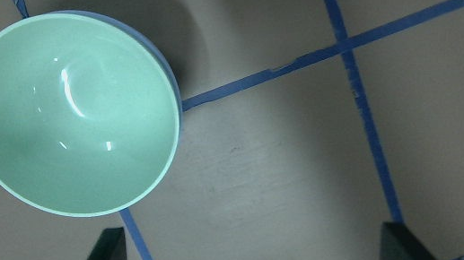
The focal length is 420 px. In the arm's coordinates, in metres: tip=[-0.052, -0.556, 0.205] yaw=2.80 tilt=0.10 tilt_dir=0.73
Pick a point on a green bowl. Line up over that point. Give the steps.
Green bowl: pixel (73, 112)
Where the gripper would land: (245, 102)
Offset right in the picture ≈ -0.148 m
Offset up in the picture ≈ -0.003 m
Picture right, in the arm's axes = (cos(yaw), sin(yaw)) = (cos(2.80), sin(2.80)) = (-0.942, 0.335)
Picture up, in the arm's axes = (-sin(yaw), cos(yaw)) = (-0.335, -0.942)
Move = offset right × picture right + offset up × picture up = -0.148 × (-0.942, 0.335) + (-0.003) × (-0.335, -0.942) = (0.140, -0.047) m
Target = tip + move = (-0.052, -0.556) + (0.140, -0.047) = (0.088, -0.603) m
Length of the move = √(0.140² + (-0.047)²) = 0.148 m
Lined up before moving (within 0.02 m)? 0.148 ≥ 0.02, so no
